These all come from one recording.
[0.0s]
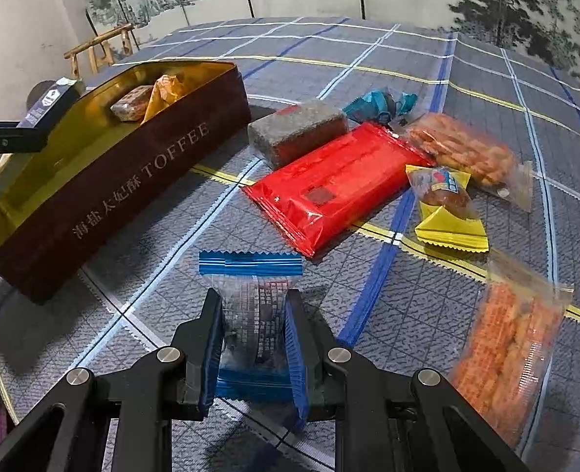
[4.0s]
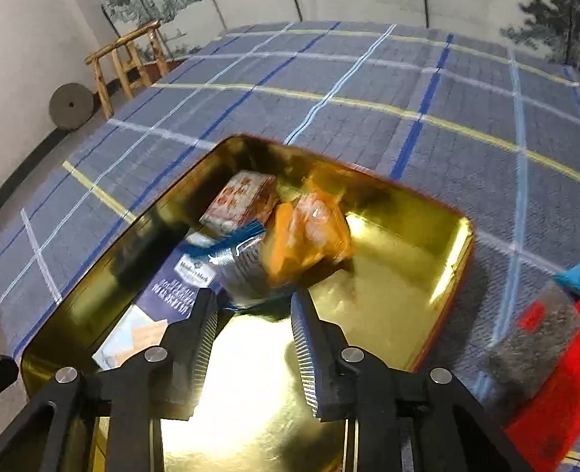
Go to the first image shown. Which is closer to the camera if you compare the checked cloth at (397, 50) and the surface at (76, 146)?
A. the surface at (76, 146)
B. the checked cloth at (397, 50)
A
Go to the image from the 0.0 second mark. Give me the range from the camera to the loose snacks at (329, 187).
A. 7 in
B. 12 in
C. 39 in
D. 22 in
A
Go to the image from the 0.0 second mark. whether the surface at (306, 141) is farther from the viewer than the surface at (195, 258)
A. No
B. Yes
B
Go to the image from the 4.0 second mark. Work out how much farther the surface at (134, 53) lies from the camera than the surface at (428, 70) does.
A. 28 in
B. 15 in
A
